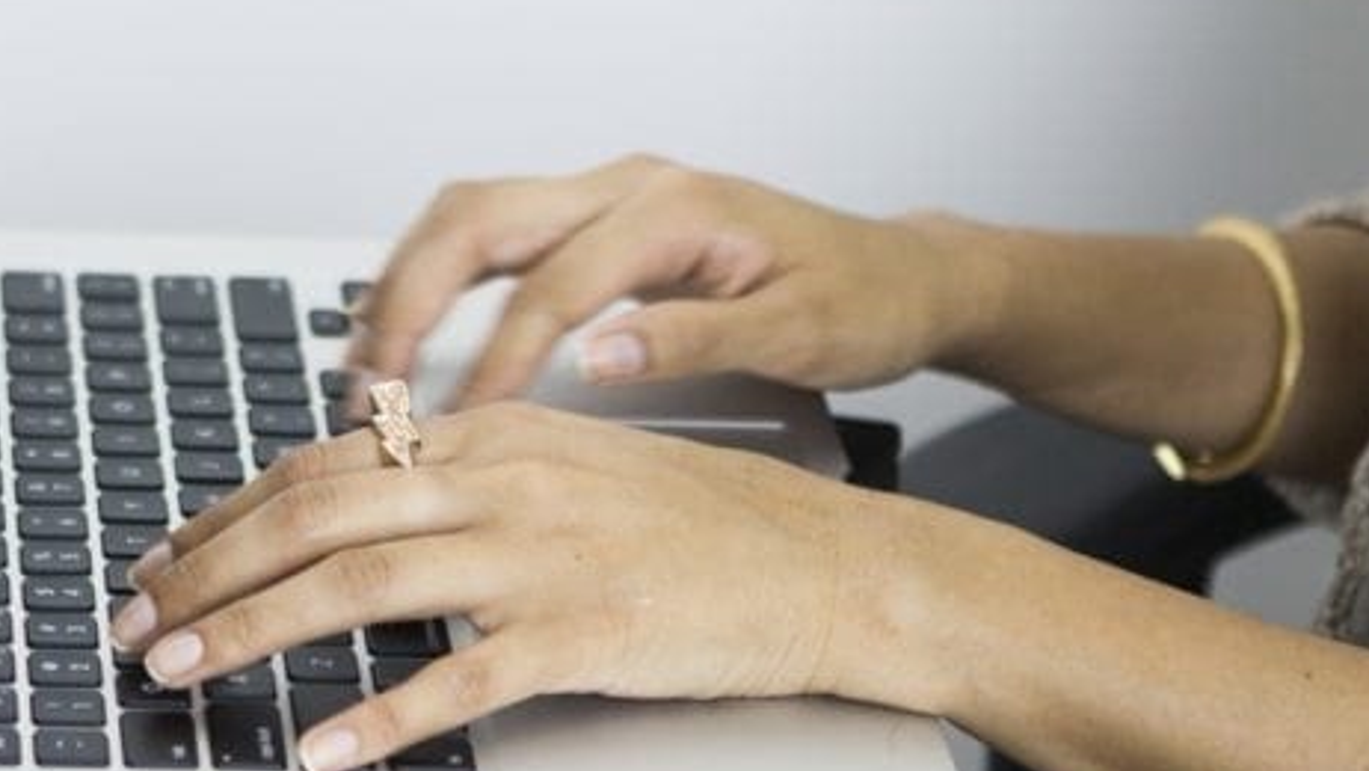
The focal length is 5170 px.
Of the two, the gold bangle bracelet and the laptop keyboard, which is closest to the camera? the laptop keyboard
